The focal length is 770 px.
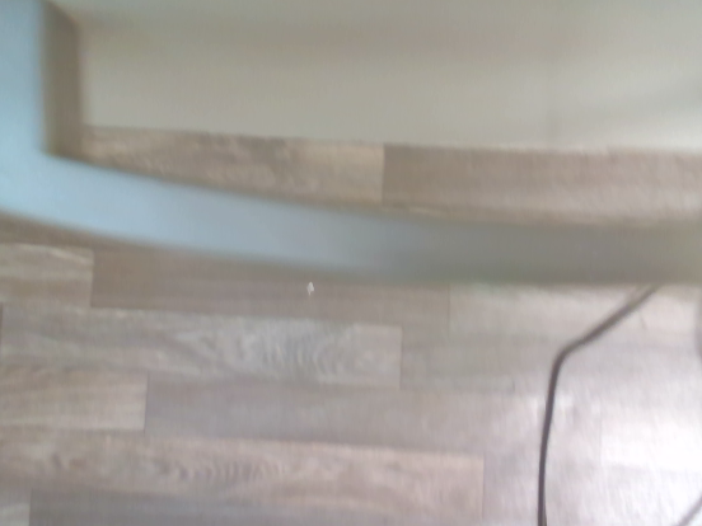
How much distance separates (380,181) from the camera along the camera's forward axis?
0.858 meters

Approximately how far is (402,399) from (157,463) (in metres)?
0.277

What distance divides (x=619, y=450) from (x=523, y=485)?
0.111 meters

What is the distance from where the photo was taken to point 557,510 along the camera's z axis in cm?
83.5

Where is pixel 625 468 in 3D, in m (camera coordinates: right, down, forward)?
(0.294, 0.220, 0.833)

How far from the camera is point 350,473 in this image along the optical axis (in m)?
0.848

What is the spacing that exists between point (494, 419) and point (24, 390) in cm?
51.7

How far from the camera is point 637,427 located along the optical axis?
0.834 meters

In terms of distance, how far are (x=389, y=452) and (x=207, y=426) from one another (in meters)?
0.201

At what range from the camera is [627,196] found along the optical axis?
2.768 ft

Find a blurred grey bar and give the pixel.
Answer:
[340, 242]

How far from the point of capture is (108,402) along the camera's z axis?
2.839 feet

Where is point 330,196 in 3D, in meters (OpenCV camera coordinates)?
(-0.024, -0.075, 0.861)

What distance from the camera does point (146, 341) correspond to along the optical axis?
2.840 feet

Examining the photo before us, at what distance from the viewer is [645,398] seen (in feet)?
2.739
